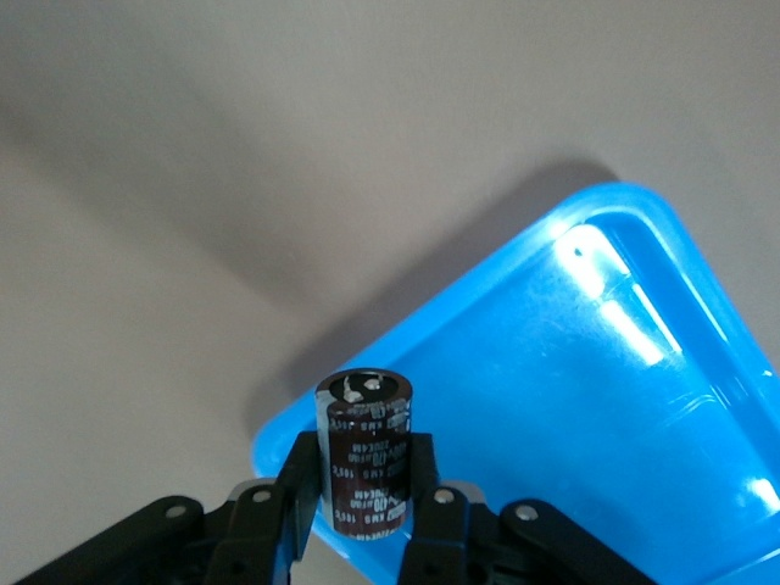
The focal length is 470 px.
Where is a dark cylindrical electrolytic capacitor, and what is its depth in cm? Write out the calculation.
Pixel: (363, 405)
Opposite edges: (363, 368), (363, 539)
Size in the image = 539 − 368 = 171 px
Real size ≈ 5.3 cm
Distance = focal length × real size / size in the image = 470 × 5.3 / 171 = 14.6 cm
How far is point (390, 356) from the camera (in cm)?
23.5
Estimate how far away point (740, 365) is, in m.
0.237
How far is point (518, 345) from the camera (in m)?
0.266
